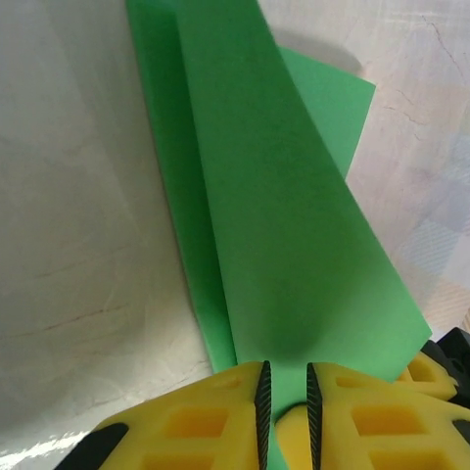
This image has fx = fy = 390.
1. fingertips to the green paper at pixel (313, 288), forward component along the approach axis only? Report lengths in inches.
About 0.4 in, forward only.
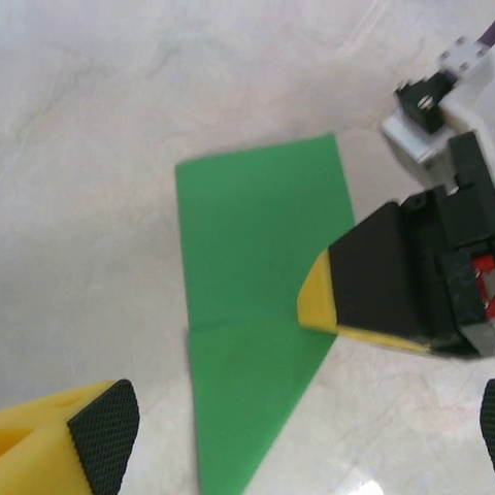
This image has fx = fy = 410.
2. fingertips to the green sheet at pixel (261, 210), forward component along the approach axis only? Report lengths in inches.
About 6.9 in, forward only.
